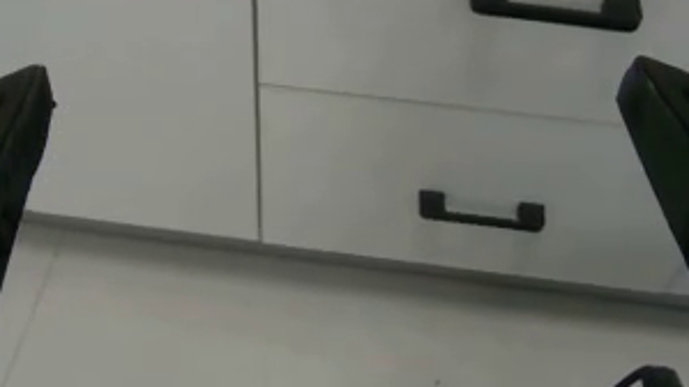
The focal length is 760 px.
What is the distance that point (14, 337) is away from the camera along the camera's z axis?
717 millimetres

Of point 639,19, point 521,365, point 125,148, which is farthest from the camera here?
point 521,365

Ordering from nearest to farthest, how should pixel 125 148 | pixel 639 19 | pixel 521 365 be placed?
1. pixel 639 19
2. pixel 125 148
3. pixel 521 365

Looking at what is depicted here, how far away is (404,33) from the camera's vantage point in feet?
1.540

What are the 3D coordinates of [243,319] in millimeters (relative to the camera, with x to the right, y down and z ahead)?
(-101, 124, 751)

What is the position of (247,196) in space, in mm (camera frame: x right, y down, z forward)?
(-80, 3, 624)

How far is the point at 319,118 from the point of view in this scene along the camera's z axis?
53.9cm

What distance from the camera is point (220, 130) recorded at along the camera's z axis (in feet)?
1.826

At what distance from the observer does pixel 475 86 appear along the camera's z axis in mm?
502

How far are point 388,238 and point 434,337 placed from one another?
0.153 m

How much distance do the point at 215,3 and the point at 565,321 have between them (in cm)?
50.3

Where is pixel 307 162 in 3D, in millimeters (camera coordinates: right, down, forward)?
(-29, -24, 581)

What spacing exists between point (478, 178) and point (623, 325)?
30.5 centimetres

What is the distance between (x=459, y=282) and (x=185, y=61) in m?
0.410

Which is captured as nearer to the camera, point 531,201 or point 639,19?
point 639,19

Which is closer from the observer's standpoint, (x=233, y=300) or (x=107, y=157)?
(x=107, y=157)

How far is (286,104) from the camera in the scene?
20.87 inches

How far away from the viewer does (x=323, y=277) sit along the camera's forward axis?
30.86 inches

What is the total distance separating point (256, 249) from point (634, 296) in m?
0.388

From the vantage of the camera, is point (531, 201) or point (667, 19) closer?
point (667, 19)

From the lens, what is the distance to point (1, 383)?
692mm

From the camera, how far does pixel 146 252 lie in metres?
0.785

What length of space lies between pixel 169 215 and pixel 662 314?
1.656 feet
